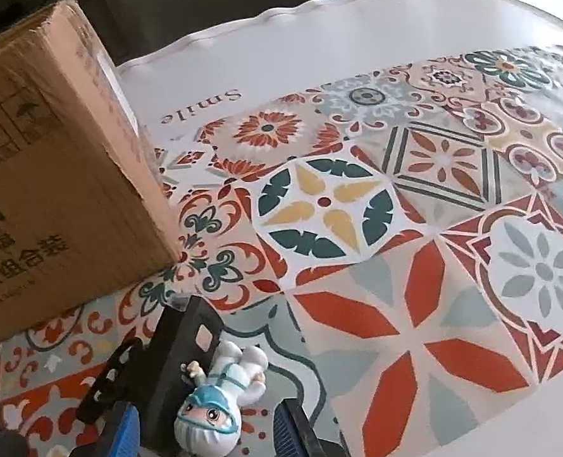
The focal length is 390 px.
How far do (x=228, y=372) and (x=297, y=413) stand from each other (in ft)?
0.176

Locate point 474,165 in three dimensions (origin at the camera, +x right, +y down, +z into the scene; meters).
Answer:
(0.129, -0.047, 0.238)

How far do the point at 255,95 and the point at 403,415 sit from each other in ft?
0.964

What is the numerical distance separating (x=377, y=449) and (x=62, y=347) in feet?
0.587

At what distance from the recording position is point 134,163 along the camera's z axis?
0.179 metres

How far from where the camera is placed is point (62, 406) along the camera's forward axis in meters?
0.166

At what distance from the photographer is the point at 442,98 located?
0.300m

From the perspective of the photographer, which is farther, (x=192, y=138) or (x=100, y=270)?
(x=192, y=138)

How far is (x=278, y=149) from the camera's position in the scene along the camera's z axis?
28.0 centimetres

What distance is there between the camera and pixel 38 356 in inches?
7.53

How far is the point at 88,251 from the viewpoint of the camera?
0.599 feet

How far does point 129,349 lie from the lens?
16.7 cm

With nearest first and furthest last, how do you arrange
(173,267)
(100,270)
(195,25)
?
(100,270), (173,267), (195,25)

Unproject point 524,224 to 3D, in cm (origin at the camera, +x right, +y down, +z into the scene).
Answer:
(14.5, -1.1, 20.0)

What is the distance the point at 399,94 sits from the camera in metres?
0.311

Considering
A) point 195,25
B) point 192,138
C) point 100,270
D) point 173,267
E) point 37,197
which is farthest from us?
point 195,25

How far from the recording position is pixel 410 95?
30.7 cm

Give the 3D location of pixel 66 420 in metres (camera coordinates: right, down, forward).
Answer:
(-0.109, 0.097, 0.160)

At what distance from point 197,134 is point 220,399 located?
0.238 meters

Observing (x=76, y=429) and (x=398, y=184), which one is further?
(x=398, y=184)

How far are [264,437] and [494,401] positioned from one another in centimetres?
10.3

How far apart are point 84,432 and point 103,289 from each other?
8.3cm
